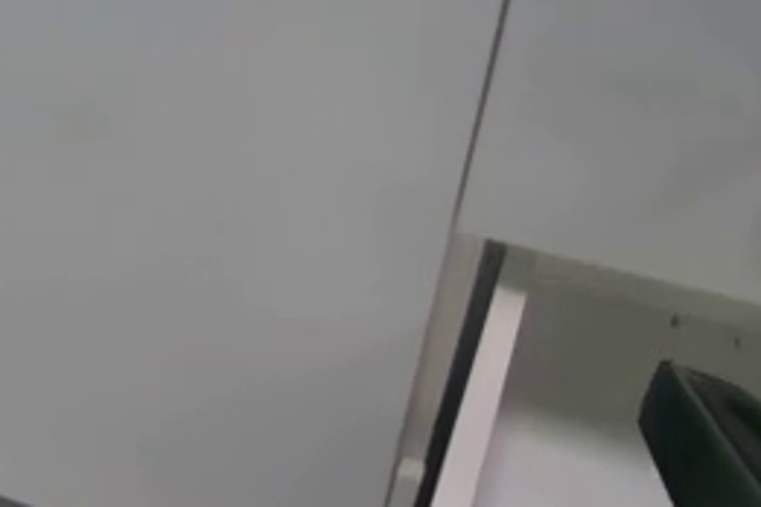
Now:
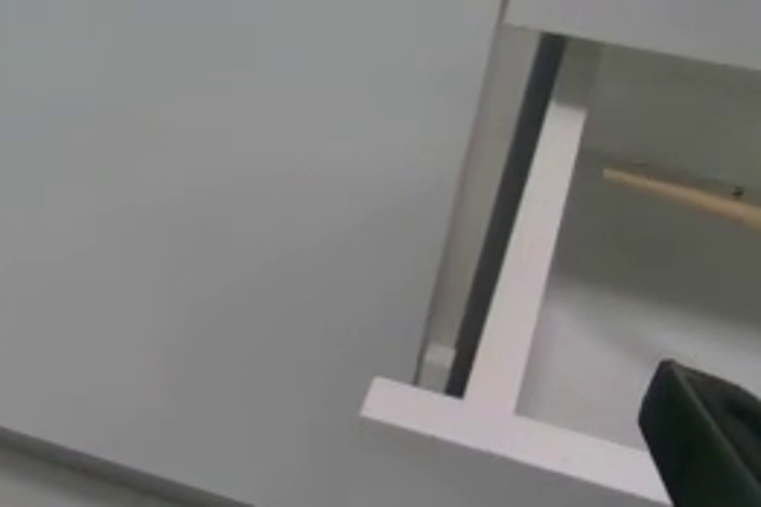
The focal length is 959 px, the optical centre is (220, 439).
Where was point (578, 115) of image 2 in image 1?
[520, 296]
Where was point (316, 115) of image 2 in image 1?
[300, 283]
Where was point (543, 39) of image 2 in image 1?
[488, 244]
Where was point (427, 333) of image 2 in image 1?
[400, 449]
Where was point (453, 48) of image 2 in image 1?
[414, 243]
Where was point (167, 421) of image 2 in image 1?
[172, 506]
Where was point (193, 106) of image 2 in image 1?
[196, 269]
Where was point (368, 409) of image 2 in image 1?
out of view
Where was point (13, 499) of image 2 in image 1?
out of view
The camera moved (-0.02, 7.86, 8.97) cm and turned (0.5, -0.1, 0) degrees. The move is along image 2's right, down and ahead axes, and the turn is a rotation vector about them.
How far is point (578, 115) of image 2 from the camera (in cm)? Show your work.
Same point in image 1: (520, 296)
Lens distortion: small
Without the rotation = (520, 296) rotated by (-0.5, 0.1, 0) degrees = (521, 304)
Shift in y = 304 − 115 = 189 px
Pixels from centre = 304 − 439 = -135 px
Depth = (focal length × move down − pixels from centre × move ahead) ÷ shift = (959 × 7.86 − (-135) × 8.97) ÷ 189 = (7537.74 − (-1210.95)) ÷ 189 = 8748.69 ÷ 189 = 46.3 cm
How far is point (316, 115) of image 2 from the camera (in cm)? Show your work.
Same point in image 1: (300, 283)
Lens distortion: small
Without the rotation = (300, 283) rotated by (-0.5, 0.1, 0) degrees = (302, 292)
Shift in y = 292 − 115 = 177 px
Pixels from centre = 292 − 439 = -147 px
Depth = (focal length × move down − pixels from centre × move ahead) ÷ shift = (959 × 7.86 − (-147) × 8.97) ÷ 177 = (7537.74 − (-1318.59)) ÷ 177 = 8856.33 ÷ 177 = 50.0 cm
